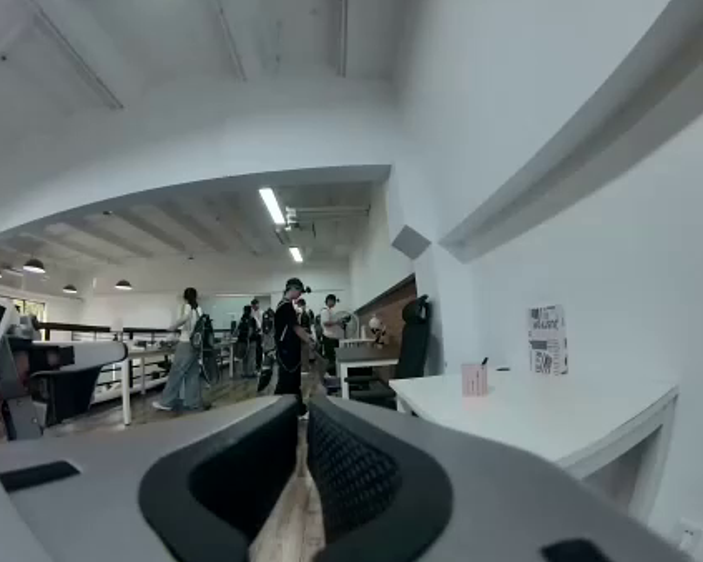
Please estimate how far the pen holder at pixel 474,379 lies from the point at 408,246.
(A) 1.23 m
(B) 0.69 m
Answer: A
Taking 1 m as the threshold, is the pen holder at pixel 474,379 beyond it from the camera?
(A) Yes
(B) No
Answer: B
Can you tell how far the point at 190,122 is from the camera?
(A) 1.76 m
(B) 0.94 m
Answer: A
Work out how far the point at 476,414 is from the camera's viewpoint.
(A) 0.87 m
(B) 0.59 m
(C) 0.40 m
(D) 0.27 m
Answer: B
In this picture, how far from the camera is the point at 108,313?
(A) 4.02 m
(B) 7.23 m
(C) 13.01 m
(D) 23.39 m
Answer: A
Looking at this photo, is the point at 343,359 or the point at 218,203 farther from where the picture was taken?
(A) the point at 218,203
(B) the point at 343,359
Answer: A
Let me check the distance from the point at 343,359 to the point at 218,203.
(A) 6.61 m
(B) 0.87 m
(C) 3.36 m
(D) 1.71 m
Answer: C
